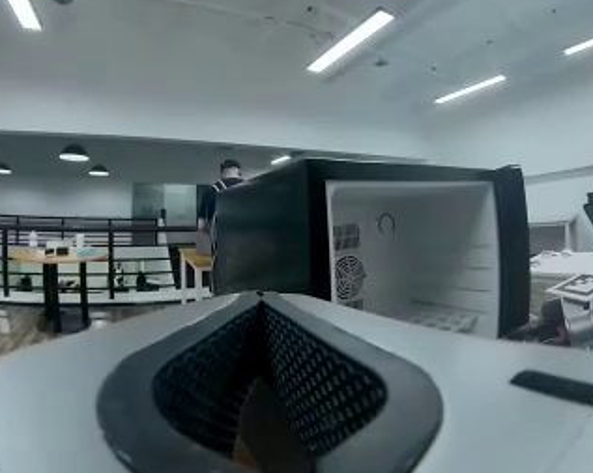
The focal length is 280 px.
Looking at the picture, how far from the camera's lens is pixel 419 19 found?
285.4 cm

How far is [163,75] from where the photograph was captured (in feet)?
9.788

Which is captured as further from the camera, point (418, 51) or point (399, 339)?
point (418, 51)

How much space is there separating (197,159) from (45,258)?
2.985 meters

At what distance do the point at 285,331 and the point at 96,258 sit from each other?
307.5 cm

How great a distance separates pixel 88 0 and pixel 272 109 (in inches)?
111.58

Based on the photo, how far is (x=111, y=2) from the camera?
2.033 m

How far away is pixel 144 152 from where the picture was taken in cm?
406.9

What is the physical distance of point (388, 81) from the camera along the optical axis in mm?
4420

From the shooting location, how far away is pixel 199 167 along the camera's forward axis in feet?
14.826

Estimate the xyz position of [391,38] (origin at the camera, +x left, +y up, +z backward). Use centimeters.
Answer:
(-143.0, 263.9, -323.2)

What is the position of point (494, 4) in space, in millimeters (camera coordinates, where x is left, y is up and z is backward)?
(-2635, 2634, -2435)

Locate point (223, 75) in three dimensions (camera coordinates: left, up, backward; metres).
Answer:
(0.987, 2.197, -3.371)

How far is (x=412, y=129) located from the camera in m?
5.232

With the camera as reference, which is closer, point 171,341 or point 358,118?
point 171,341

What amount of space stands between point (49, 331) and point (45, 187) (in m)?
2.639

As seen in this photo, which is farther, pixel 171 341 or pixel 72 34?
pixel 72 34

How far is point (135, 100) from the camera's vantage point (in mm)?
2884

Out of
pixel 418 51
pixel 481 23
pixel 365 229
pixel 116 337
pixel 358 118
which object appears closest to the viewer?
pixel 116 337

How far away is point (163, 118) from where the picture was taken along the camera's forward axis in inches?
121.87

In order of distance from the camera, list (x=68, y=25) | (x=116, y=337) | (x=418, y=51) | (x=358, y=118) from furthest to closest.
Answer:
(x=358, y=118) → (x=418, y=51) → (x=68, y=25) → (x=116, y=337)

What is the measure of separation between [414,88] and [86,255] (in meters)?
5.682

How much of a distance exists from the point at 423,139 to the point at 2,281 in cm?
723.1
